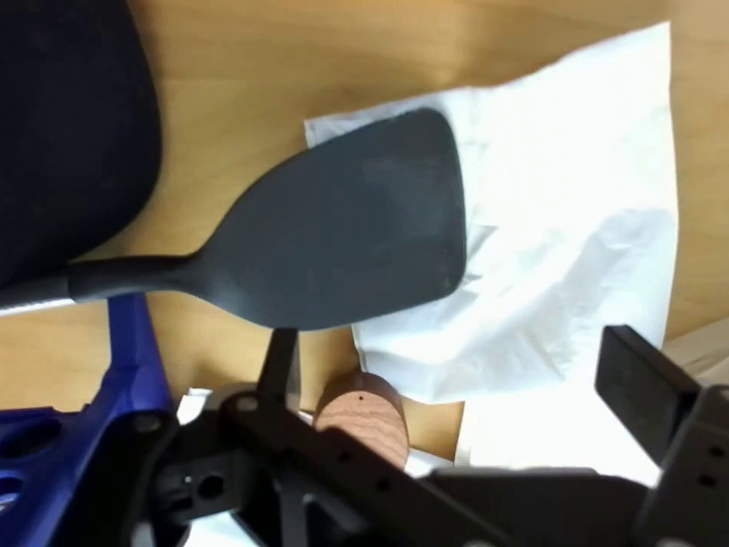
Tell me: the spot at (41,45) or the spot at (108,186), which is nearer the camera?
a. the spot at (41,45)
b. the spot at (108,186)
a
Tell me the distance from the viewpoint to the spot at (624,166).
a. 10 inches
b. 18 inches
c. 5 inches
a
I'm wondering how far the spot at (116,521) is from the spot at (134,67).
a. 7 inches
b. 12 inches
a
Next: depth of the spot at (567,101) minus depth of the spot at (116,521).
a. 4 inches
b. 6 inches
b
